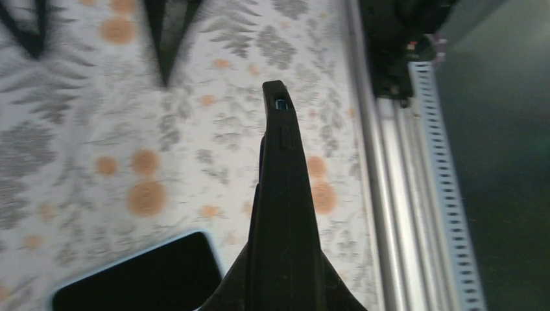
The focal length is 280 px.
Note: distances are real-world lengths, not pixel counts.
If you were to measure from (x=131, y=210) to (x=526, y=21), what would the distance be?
2.655 feet

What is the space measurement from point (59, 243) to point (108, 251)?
4.5cm

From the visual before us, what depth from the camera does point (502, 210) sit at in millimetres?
415

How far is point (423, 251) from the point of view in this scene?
36.4 cm

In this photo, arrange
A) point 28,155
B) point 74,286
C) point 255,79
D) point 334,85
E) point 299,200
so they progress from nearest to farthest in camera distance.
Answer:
1. point 299,200
2. point 74,286
3. point 28,155
4. point 255,79
5. point 334,85

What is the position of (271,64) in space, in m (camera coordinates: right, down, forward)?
(-0.007, -0.126, 0.391)

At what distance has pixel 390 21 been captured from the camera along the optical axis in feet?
1.338

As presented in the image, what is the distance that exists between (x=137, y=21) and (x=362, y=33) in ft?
1.094

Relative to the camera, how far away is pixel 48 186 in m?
0.279

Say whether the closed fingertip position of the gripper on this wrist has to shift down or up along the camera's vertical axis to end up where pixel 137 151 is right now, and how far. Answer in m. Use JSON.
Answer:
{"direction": "up", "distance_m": 0.038}

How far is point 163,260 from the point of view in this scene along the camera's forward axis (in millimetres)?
277

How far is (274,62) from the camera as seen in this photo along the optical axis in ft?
1.291

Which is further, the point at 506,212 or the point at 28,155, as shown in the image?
the point at 506,212

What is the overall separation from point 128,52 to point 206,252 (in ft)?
0.843

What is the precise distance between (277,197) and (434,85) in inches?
18.81

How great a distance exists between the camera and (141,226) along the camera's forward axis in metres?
0.290

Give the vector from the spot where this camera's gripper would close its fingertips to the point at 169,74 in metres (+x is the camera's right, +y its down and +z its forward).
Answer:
(-0.070, -0.086, 0.085)

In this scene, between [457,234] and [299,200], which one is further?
[457,234]

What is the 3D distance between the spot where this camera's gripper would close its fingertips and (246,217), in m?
0.232

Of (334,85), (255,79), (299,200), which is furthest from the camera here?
(334,85)

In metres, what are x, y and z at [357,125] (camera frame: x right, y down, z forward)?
(0.115, -0.042, 0.399)

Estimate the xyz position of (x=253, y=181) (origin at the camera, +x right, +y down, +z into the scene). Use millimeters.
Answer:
(-27, 32, 336)

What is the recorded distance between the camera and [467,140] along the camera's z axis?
0.439 meters

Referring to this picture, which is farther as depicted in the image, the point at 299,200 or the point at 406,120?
the point at 406,120

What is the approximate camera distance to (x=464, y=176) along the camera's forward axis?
1.363ft

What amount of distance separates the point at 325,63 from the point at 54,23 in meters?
0.349

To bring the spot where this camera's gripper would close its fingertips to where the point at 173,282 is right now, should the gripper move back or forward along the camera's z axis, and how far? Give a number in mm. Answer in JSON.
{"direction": "forward", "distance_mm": 179}
